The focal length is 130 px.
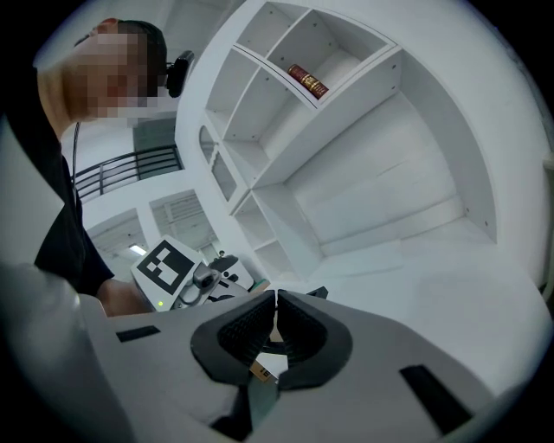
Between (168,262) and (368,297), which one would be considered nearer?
(168,262)

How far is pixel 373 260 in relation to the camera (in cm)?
42.8

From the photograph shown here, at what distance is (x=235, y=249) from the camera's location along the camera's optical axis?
1.649 metres

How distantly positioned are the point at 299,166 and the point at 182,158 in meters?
2.651

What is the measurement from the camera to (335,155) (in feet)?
1.675

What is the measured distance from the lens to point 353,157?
465 millimetres

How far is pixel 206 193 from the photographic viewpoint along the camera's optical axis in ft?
5.429

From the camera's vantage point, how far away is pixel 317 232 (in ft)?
2.386

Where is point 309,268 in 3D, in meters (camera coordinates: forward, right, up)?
(0.633, 0.163, -0.206)

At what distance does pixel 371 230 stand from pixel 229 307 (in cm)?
63.3

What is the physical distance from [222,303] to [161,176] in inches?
106.58

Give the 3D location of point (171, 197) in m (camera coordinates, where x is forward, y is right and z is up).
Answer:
(1.844, -1.788, 0.513)

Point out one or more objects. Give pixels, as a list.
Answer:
- red book [306, 79]

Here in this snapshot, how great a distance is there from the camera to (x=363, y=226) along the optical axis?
541 mm

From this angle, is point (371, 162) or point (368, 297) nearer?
point (368, 297)

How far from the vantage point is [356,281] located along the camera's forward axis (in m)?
0.394

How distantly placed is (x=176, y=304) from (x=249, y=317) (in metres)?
0.109

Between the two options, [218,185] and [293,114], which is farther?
[218,185]
